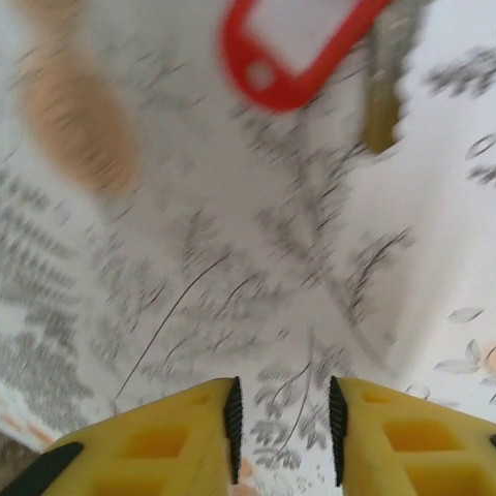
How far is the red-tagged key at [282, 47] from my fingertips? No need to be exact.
approx 0.07 metres
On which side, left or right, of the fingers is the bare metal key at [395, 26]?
For the bare metal key at [395, 26], it's right.
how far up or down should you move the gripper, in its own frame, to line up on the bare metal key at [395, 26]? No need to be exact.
Move 0.08 metres up.
